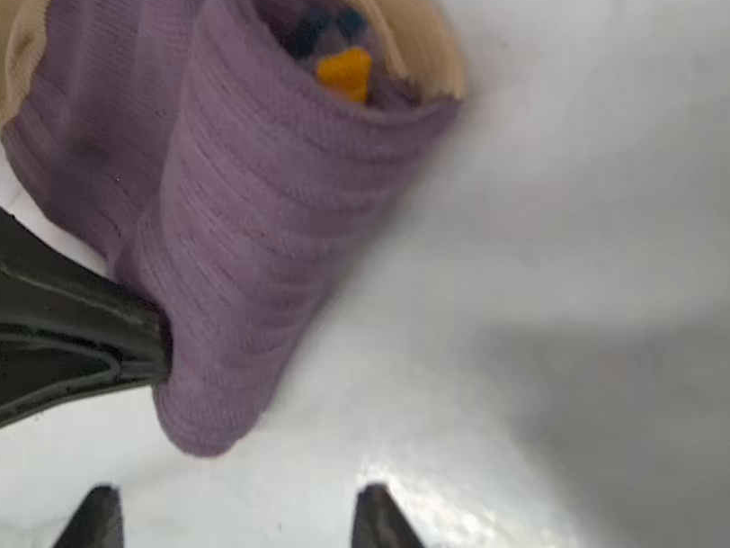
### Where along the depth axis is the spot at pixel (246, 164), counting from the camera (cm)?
Roughly 10.5 cm.

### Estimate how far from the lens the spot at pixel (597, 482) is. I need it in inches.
It's about 4.5 in away.

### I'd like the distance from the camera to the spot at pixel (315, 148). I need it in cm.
It's roughly 10.0 cm from the lens.

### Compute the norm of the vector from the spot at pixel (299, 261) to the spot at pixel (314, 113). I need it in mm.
They're about 29 mm apart.

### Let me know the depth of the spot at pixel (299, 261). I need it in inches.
I'd say 4.5 in.

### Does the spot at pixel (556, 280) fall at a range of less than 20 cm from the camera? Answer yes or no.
Yes.

